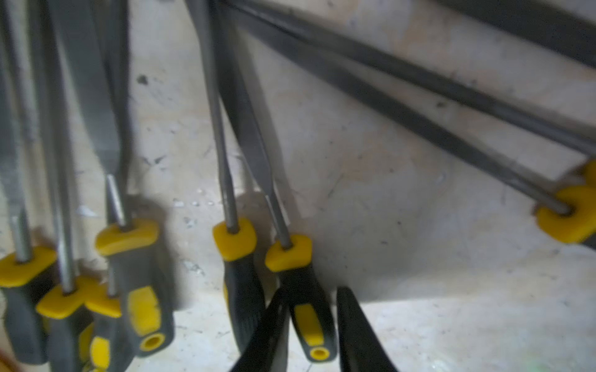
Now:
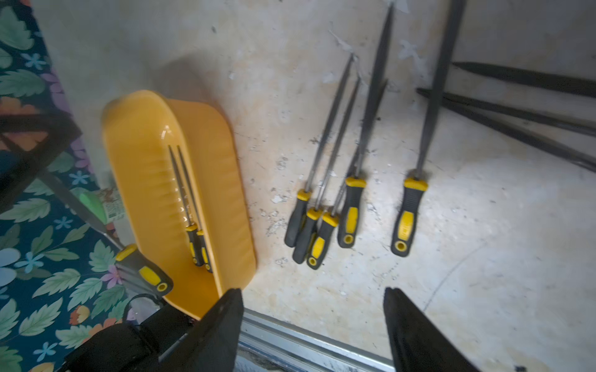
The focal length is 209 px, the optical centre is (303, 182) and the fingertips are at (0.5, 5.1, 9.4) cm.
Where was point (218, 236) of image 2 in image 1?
out of view
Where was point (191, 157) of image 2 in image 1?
out of view
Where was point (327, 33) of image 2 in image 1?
out of view
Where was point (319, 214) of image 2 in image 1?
[78, 298]
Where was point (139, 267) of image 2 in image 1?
out of view
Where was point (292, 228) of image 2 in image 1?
[25, 332]
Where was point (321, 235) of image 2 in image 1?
[99, 333]
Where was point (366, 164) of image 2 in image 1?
[153, 189]
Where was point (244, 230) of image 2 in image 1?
out of view
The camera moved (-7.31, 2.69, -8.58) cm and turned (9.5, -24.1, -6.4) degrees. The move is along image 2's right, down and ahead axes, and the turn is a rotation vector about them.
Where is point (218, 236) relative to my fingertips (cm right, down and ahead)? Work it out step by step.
In image 1: out of view, so can't triangulate
Depth ≈ 21.0 cm
Right of the camera ≈ -8.6 cm
Down from the camera ≈ 5.1 cm
From the fingertips = (right, down, depth) − fingertips = (-8.6, 5.1, 21.0) − (0.5, 5.1, 9.4) = (-9.1, 0.0, 11.6) cm
If I closed now, would that point be between the fingertips? no
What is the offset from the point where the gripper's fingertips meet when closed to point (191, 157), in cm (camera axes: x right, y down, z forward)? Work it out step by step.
In image 1: out of view, so can't triangulate
Depth ≈ 18.2 cm
Right of the camera = (x − centre x) × depth / focal length = (191 − 303) × 18.2 / 209 = -9.8 cm
Down from the camera = (y − centre y) × depth / focal length = (157 − 182) × 18.2 / 209 = -2.2 cm
From the fingertips = (right, down, depth) − fingertips = (-9.8, -2.2, 18.2) − (0.5, 5.1, 9.4) = (-10.3, -7.3, 8.8) cm
If I closed now, would that point be between the fingertips? no
